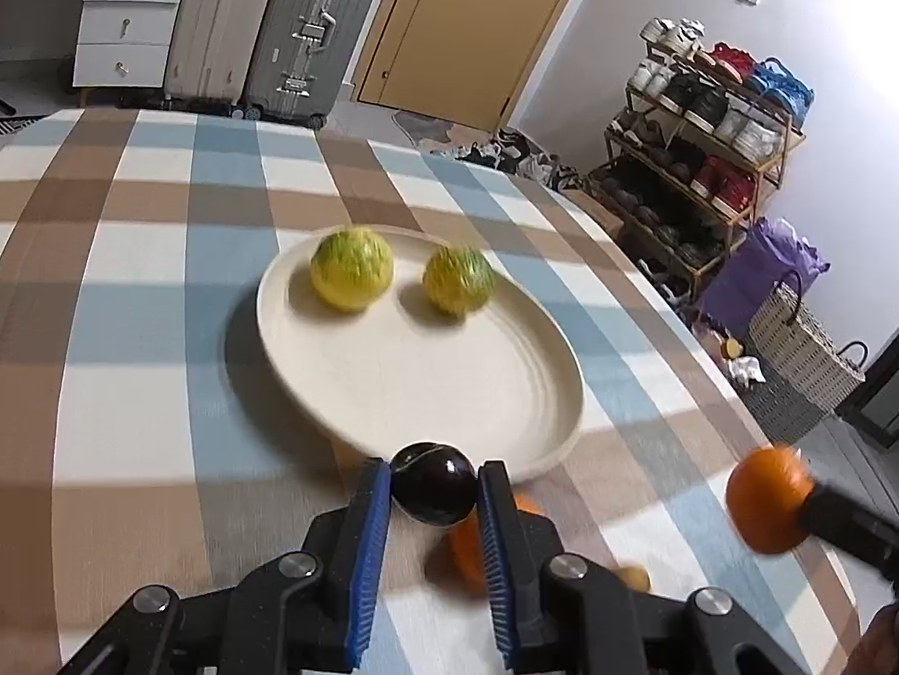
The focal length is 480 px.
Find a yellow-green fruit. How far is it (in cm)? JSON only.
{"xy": [351, 265], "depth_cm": 28.9}
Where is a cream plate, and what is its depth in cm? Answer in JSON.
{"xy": [395, 375], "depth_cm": 29.3}
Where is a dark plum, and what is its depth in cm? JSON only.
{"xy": [434, 478], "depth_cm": 12.5}
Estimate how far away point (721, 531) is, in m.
0.309
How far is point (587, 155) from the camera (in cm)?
247.7
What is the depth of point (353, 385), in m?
0.273
